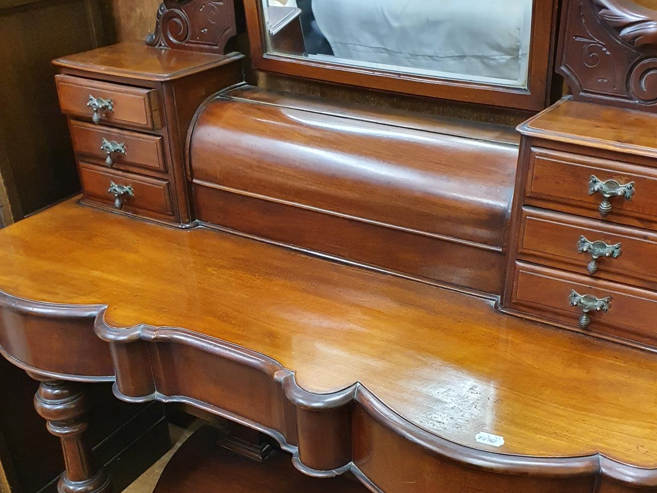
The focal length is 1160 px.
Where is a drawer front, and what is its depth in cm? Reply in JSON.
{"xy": [645, 197], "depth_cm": 174.1}
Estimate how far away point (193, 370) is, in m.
1.900
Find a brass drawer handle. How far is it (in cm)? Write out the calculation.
Location: (598, 251)
Edge pixels: (578, 251), (622, 252)
Apparent span = √((622 − 578)² + (252 − 251)²) = 44 px
Real span ≈ 6.8 cm
Depth = focal length × real span ÷ apparent span = 1160 × 6.8 ÷ 44 = 179.3 cm
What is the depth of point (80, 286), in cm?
198.7
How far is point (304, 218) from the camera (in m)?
2.087
